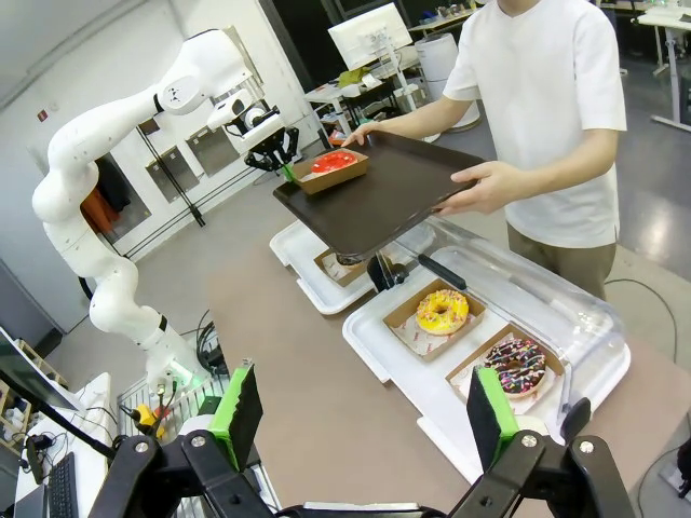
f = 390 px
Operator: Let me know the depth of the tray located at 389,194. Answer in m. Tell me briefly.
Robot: Maybe 0.65 m.
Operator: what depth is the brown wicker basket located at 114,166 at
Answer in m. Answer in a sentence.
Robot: This photo doesn't show any brown wicker basket.
